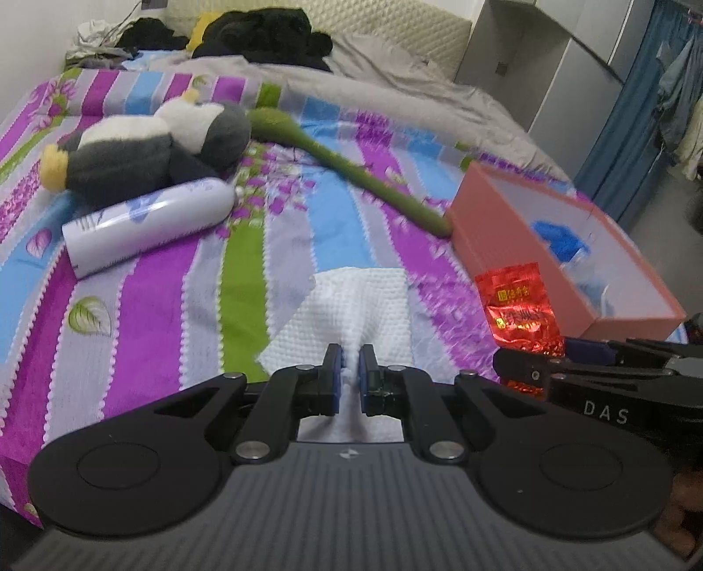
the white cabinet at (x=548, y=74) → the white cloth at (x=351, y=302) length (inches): 86.7
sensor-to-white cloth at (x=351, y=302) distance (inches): 7.0
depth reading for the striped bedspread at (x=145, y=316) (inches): 9.8
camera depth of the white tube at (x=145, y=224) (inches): 11.5
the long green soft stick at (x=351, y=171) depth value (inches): 20.4
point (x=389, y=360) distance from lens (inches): 6.8
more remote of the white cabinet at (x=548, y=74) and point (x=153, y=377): white cabinet at (x=548, y=74)
